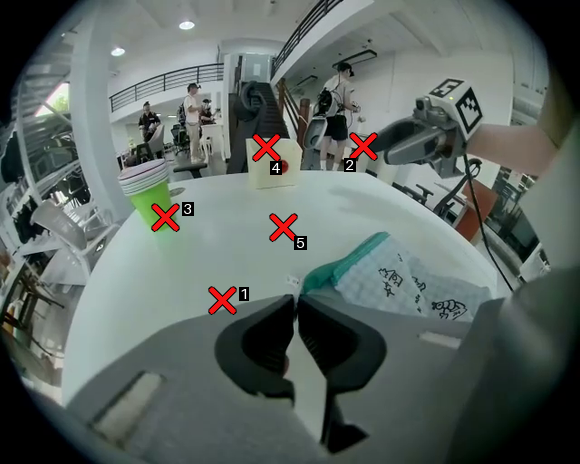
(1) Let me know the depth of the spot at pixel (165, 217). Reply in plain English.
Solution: The depth is 17.4 cm.
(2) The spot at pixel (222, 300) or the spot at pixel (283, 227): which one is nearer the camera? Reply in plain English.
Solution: Looks like the spot at pixel (222, 300).
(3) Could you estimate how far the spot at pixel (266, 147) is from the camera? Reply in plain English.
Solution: Somewhere near 30.3 cm.
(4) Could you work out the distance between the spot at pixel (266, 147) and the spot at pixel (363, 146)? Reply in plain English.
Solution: Just about 254.6 cm.
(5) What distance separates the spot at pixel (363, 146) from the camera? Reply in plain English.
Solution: The camera is 206.0 cm from the spot at pixel (363, 146).
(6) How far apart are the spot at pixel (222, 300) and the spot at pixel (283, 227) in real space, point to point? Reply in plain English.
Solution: That's roughly 13.3 cm.
